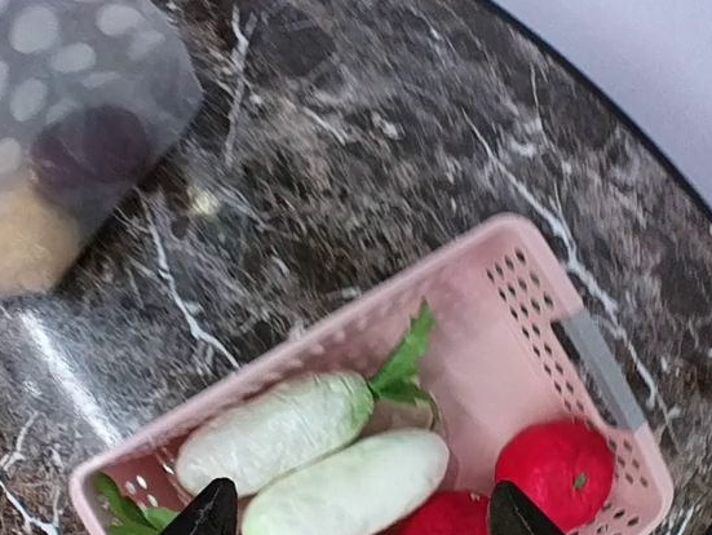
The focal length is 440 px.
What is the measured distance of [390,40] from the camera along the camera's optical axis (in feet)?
1.12

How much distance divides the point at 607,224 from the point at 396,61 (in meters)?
0.22

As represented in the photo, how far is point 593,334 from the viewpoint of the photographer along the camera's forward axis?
21.2 centimetres

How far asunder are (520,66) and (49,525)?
21.59 inches

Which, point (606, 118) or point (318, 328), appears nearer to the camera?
point (318, 328)

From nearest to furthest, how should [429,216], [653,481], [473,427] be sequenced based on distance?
1. [653,481]
2. [473,427]
3. [429,216]

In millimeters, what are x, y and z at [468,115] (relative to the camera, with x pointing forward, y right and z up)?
(329, 88, 120)

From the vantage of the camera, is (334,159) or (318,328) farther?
(334,159)

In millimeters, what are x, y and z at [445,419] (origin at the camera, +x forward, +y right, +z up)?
(279, 59, -101)

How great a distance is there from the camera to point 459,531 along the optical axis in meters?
0.21

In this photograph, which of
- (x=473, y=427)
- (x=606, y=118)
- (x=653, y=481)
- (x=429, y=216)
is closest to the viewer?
(x=653, y=481)

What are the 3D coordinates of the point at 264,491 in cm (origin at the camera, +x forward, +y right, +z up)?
(22.8, -5.3, -12.8)

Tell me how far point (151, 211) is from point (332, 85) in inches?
6.68

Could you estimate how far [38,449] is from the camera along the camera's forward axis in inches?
10.42

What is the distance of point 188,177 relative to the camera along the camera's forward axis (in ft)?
1.02

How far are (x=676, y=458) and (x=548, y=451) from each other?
0.17 meters

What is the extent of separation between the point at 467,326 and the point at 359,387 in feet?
0.30

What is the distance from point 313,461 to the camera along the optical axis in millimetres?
237

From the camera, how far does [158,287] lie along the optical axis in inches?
11.60

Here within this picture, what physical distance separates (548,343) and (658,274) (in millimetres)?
149

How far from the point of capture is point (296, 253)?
302mm

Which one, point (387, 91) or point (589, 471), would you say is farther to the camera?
point (387, 91)

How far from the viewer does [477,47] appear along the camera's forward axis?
13.57 inches
